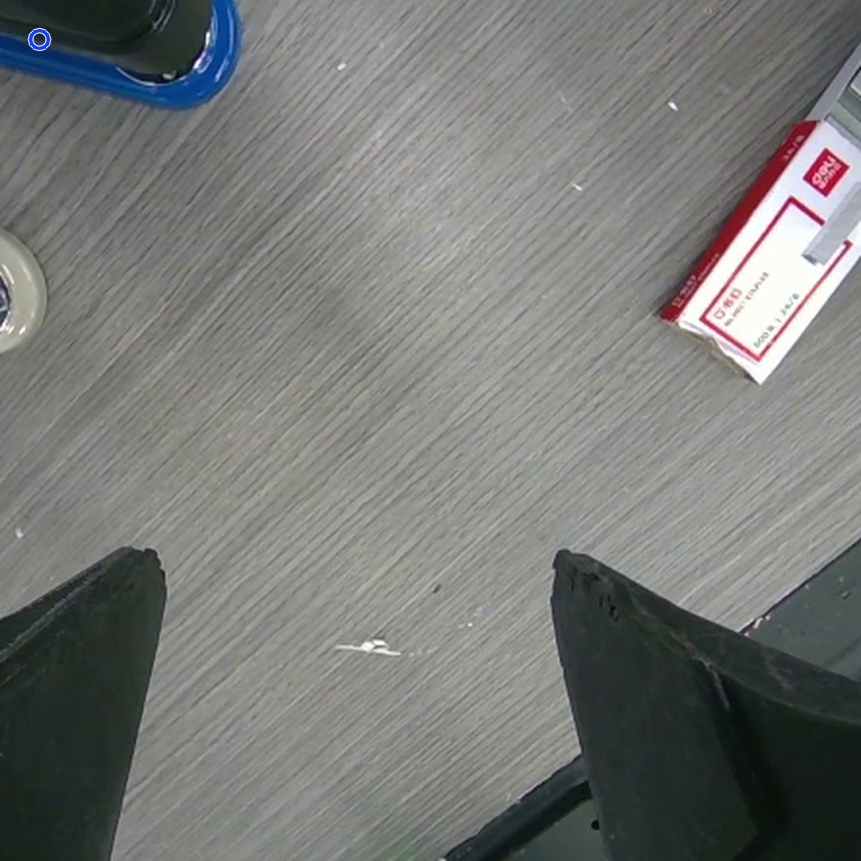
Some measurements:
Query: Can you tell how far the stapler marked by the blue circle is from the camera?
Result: 15.1 cm
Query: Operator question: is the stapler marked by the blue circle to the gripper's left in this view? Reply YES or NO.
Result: YES
